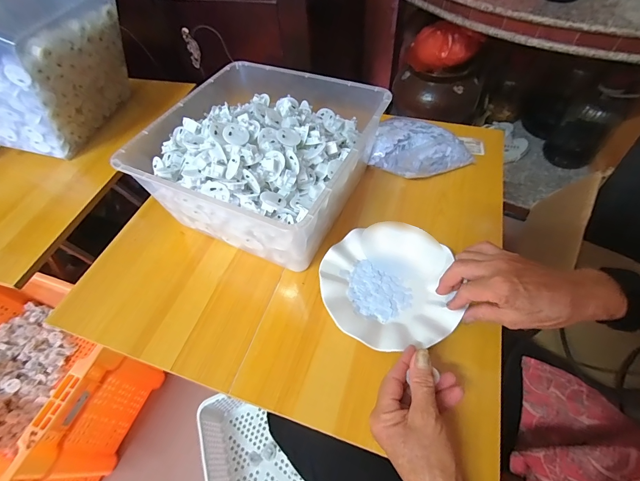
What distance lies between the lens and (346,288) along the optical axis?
17.31 inches

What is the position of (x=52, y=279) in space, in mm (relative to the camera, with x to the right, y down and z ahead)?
(-604, 89, 721)

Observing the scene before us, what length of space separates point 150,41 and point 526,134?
1332 millimetres

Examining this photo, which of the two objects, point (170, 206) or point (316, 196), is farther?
point (170, 206)

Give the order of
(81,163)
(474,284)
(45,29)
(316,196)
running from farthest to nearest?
(81,163) → (45,29) → (316,196) → (474,284)

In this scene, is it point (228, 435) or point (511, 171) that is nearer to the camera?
point (228, 435)

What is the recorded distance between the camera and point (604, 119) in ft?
3.30

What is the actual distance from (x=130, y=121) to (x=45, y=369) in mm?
707

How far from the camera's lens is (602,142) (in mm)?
1042

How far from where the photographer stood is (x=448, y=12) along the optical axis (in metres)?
0.88

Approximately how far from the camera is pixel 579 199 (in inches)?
22.96

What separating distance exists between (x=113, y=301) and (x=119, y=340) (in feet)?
0.18

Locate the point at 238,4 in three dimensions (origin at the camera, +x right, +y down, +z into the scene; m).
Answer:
(-0.172, -0.501, 0.678)

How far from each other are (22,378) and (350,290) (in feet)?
3.21

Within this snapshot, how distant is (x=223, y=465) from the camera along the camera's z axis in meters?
0.73

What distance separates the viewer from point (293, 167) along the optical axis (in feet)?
1.35

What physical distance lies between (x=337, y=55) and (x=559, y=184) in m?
0.93

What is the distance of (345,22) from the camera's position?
3.735 feet

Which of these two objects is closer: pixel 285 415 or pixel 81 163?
pixel 285 415

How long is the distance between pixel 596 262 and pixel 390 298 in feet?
1.81

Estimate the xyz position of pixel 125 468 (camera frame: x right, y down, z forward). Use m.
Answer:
(-0.477, 0.560, 0.790)

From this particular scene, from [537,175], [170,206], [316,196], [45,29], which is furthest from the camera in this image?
[537,175]

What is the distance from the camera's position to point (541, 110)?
123.6 centimetres
